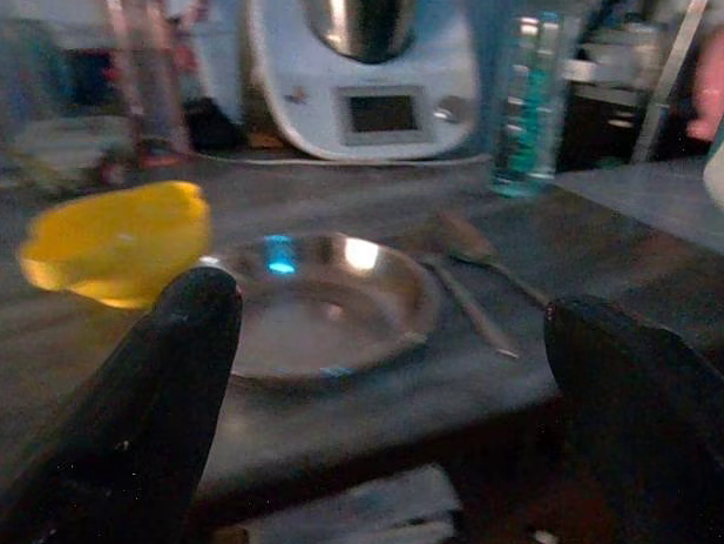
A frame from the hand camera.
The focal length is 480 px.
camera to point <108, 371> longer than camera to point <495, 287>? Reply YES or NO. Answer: NO.
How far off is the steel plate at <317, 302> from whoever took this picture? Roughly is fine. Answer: 0.30 m.
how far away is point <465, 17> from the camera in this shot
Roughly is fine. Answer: 0.66 m.
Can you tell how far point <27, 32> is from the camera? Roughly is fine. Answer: 0.62 m.
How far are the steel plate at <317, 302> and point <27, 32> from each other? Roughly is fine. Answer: 0.61 m.
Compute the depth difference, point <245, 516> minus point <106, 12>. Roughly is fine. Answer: -0.33 m.
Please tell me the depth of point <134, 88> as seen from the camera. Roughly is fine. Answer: 0.58 m.
